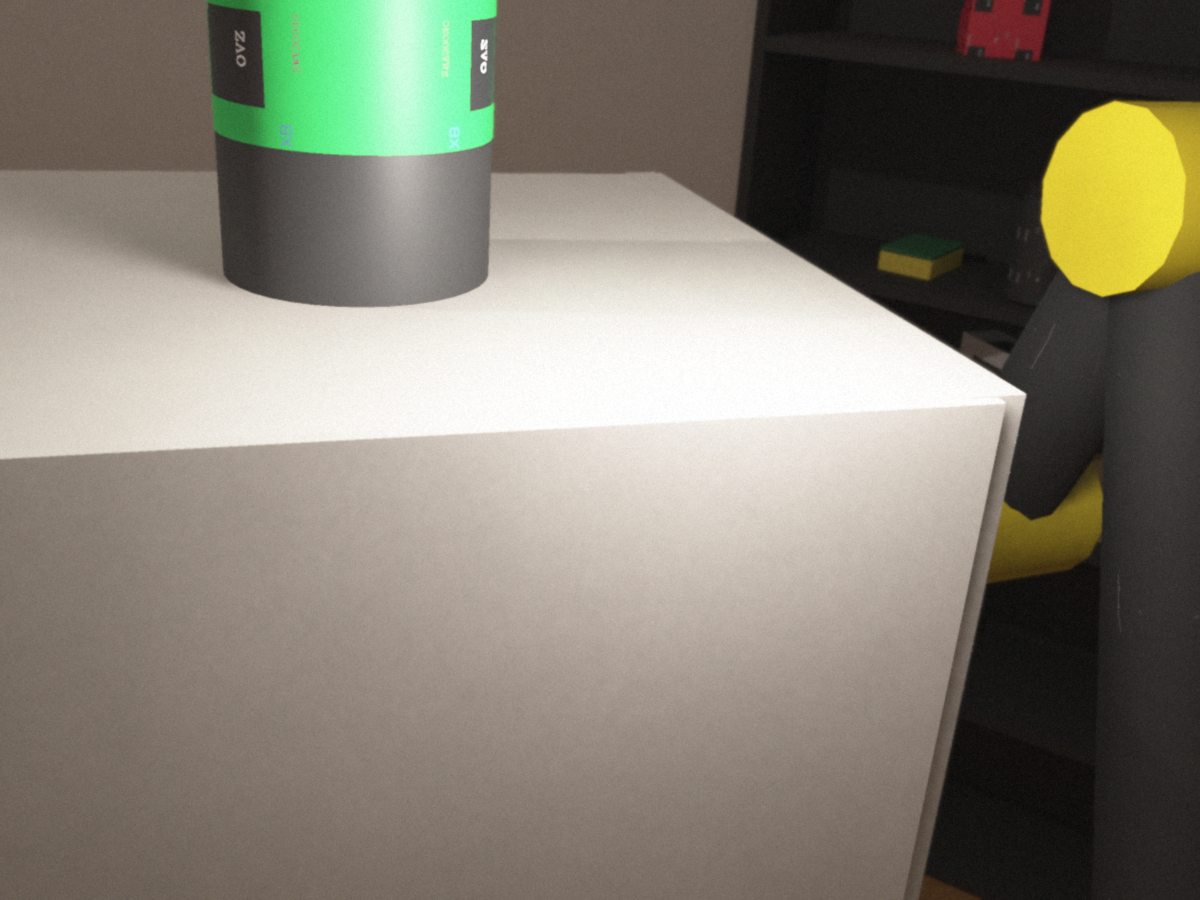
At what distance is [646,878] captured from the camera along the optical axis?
1.038 feet

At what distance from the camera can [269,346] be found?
29.3 centimetres

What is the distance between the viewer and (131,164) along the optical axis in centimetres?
289.1

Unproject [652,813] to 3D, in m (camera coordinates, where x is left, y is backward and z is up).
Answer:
(-0.013, -0.308, -0.091)

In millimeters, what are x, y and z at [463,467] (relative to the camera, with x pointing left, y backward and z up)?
(28, -255, -4)

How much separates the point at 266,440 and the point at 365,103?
0.105 m

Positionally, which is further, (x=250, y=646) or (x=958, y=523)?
(x=958, y=523)

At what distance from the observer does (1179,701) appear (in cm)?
40.3

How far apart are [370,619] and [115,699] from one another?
0.177 feet

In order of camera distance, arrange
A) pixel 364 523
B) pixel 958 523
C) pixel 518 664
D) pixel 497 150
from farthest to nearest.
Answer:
pixel 497 150 → pixel 958 523 → pixel 518 664 → pixel 364 523

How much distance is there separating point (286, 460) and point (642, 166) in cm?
303.0

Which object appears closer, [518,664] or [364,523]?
[364,523]

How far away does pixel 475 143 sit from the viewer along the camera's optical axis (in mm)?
330

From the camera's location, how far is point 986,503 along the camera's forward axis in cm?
30.4

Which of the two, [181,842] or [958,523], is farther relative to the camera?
[958,523]

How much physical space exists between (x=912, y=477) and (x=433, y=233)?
139mm

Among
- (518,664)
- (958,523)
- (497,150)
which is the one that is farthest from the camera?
(497,150)

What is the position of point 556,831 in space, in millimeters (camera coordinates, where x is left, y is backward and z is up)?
(11, -301, -94)

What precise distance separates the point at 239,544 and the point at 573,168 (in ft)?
9.789

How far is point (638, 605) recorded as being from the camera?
28.1cm

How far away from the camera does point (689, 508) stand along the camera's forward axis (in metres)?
0.275

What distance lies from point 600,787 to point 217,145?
19.6cm

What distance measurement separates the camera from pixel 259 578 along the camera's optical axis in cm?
25.1
